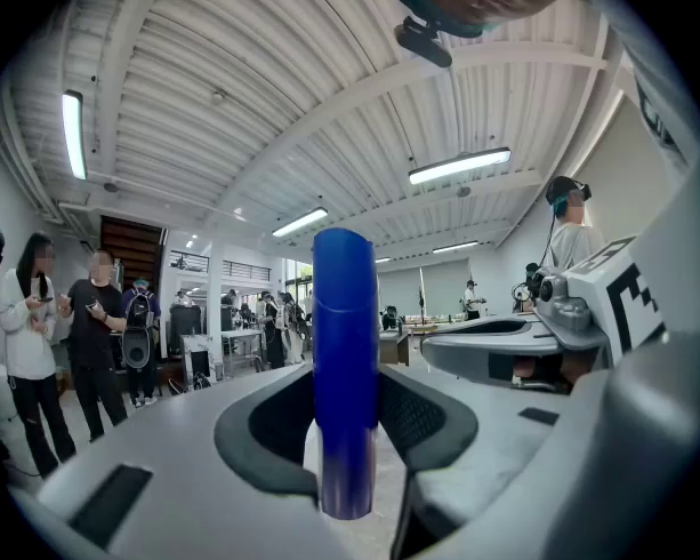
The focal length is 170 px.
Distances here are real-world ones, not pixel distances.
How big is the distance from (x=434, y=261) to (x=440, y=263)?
0.574ft

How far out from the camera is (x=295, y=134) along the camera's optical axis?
4.292 ft

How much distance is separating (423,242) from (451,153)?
2904mm

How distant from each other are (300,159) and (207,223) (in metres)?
2.207

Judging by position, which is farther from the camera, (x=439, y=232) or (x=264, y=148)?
(x=439, y=232)

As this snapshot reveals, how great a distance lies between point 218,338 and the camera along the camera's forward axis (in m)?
2.650

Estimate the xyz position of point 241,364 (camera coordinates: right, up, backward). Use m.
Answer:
(-2.477, -1.938, -3.322)

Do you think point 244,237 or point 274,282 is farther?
point 274,282

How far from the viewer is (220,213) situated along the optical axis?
2395 millimetres

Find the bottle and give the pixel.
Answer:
(345, 376)

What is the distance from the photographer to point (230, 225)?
307.3 cm

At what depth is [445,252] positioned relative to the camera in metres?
4.612

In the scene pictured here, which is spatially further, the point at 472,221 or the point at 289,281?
the point at 289,281

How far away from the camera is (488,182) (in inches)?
82.19

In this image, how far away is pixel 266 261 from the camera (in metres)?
5.626

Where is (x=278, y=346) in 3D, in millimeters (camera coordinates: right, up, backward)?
(-1383, -1296, -3051)

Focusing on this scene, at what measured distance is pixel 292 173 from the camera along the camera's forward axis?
201.2cm

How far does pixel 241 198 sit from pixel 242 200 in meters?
0.074
